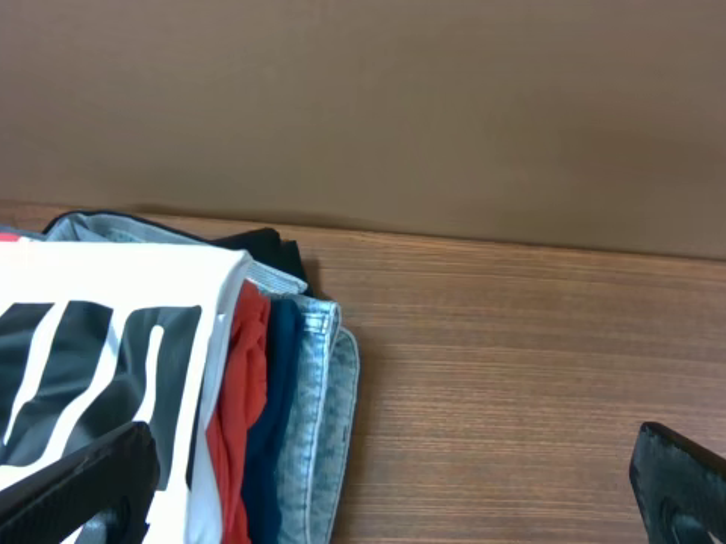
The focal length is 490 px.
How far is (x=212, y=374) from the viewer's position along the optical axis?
0.806 feet

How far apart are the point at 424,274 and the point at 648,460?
346mm

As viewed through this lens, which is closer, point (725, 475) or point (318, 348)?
point (725, 475)

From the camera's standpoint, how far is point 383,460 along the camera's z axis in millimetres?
359

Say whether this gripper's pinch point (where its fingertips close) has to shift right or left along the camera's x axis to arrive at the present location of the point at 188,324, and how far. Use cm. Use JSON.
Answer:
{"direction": "left", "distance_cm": 9.2}

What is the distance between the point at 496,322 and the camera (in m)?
0.40

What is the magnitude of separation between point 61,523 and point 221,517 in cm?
18.1

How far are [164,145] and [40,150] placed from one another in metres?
0.11

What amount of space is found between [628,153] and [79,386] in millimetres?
352

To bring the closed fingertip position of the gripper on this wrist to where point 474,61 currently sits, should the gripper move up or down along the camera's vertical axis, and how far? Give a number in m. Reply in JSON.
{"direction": "up", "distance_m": 0.154}

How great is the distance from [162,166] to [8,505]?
0.38 meters

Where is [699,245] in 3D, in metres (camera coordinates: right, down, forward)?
(0.292, -0.023, 0.403)

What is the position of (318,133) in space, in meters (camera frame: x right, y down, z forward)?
(-0.031, -0.097, 0.348)

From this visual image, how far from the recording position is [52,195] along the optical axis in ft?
1.56

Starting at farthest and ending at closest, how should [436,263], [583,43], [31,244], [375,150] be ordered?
[436,263], [375,150], [31,244], [583,43]

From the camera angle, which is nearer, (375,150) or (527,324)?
(375,150)

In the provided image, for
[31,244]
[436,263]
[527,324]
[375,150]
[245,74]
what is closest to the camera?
[31,244]

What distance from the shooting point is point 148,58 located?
1.018ft

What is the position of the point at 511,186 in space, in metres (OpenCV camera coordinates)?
(0.114, -0.065, 0.368)

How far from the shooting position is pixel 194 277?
26.5 cm

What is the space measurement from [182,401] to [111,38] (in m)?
0.22

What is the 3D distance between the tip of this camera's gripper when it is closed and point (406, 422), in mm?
289

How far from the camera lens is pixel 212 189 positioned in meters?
0.43

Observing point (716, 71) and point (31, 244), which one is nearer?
point (716, 71)

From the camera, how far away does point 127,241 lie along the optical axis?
0.40 m

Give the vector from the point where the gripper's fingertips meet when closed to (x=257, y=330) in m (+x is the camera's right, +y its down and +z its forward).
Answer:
(-0.066, 0.000, 0.193)

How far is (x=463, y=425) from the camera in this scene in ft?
1.20
